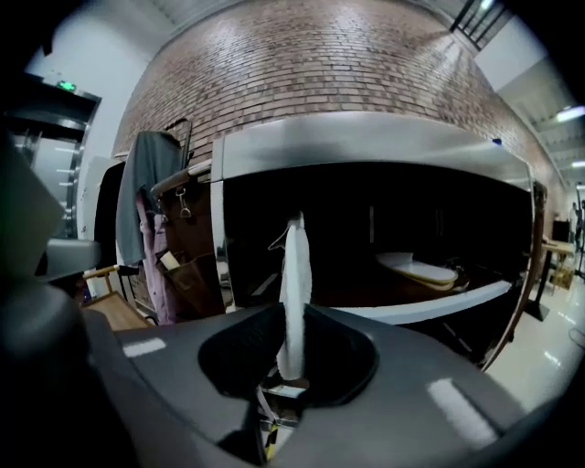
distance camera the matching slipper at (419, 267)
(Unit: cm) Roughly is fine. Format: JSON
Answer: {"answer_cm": 27}
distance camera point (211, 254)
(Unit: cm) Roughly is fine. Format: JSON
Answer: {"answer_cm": 25}
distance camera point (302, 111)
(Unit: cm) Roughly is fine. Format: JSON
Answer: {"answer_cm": 58}
